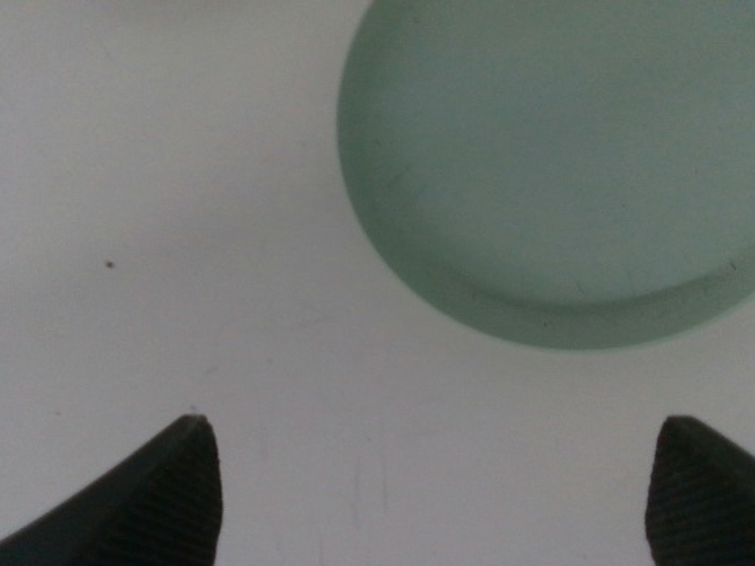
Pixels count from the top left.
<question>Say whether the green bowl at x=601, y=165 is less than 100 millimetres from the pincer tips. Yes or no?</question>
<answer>No</answer>
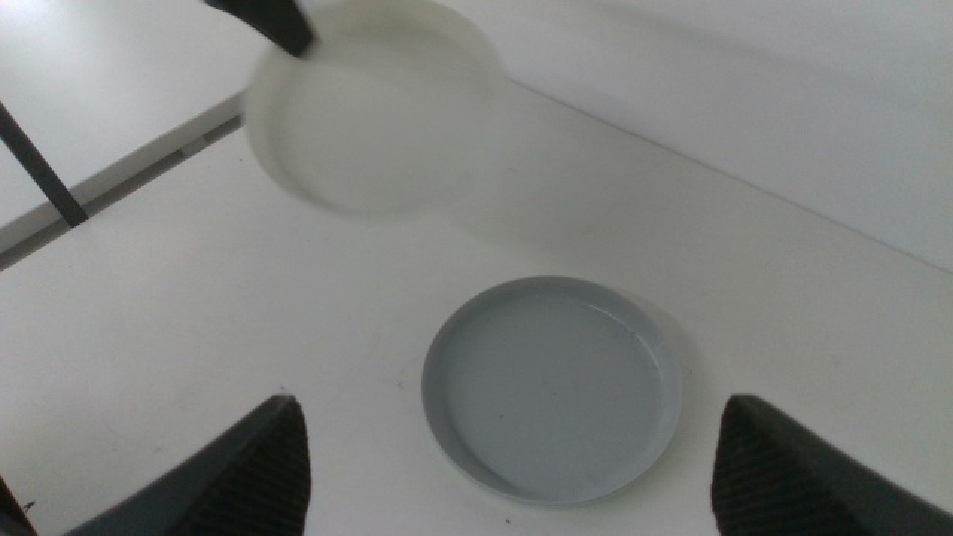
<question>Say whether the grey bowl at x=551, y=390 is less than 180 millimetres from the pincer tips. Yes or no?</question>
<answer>No</answer>
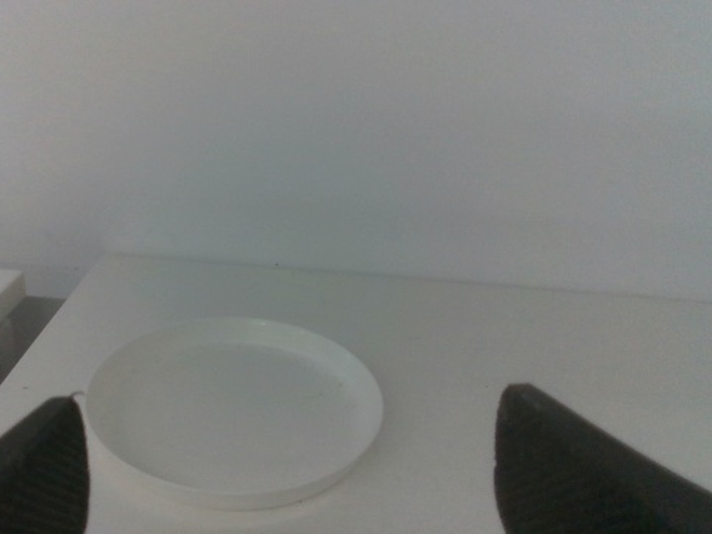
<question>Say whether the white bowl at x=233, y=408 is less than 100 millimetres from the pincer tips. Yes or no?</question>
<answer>No</answer>
